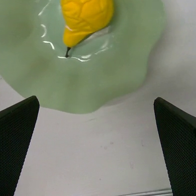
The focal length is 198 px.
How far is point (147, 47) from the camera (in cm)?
21.8
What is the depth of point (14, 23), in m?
0.26
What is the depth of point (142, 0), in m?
0.21
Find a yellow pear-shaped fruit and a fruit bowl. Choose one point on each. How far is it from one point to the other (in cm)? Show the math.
Yellow pear-shaped fruit: at (86, 7), depth ≈ 20.9 cm
Fruit bowl: at (8, 55), depth ≈ 26.3 cm
Difference across the image ≈ 11.8 cm
Depth difference = 26.3 - 20.9 = 5.4 cm
Straight-line distance = sqrt(difference across the image^2 + depth difference^2) = sqrt(11.8^2 + 5.4^2) = 13.0 cm
